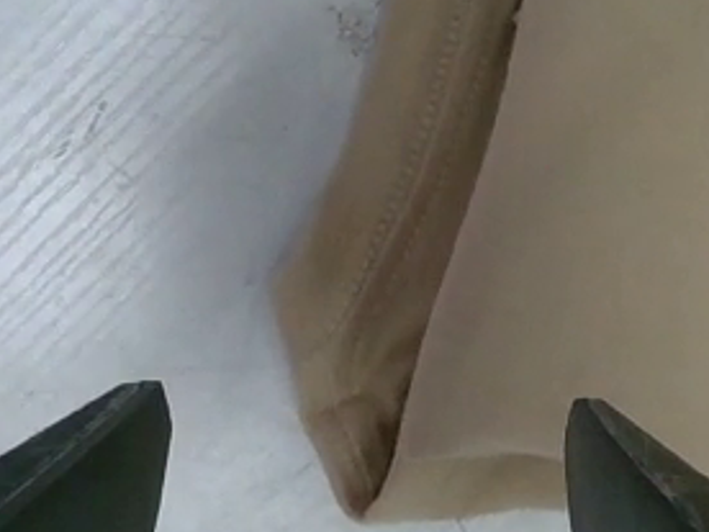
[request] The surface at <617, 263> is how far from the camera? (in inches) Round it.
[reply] Close to 8 inches.
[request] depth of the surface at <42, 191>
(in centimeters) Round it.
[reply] That's 22 centimeters.
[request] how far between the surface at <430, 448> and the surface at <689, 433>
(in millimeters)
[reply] It comes to 57 millimeters.
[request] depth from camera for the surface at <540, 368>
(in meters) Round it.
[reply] 0.20 meters, roughly.
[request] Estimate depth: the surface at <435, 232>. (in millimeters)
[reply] I'd say 225 millimeters.
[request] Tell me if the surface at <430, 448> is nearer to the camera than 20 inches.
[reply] Yes.
